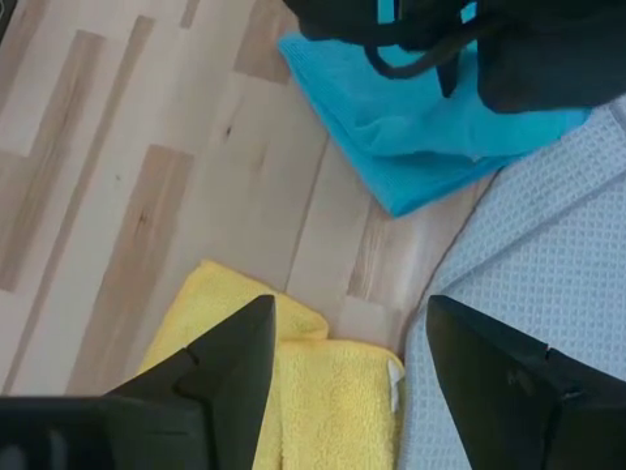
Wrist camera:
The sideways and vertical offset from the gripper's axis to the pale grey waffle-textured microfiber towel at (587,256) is 198 millimeters to the right and 70 millimeters down.
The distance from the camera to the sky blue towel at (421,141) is 285 millimeters.
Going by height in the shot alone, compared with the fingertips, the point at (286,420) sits lower.
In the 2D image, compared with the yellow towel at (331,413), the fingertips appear higher.
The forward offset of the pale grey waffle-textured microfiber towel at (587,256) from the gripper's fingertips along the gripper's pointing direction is 199 millimeters.
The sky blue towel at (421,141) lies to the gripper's right.
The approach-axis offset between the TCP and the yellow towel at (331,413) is 136 millimeters.
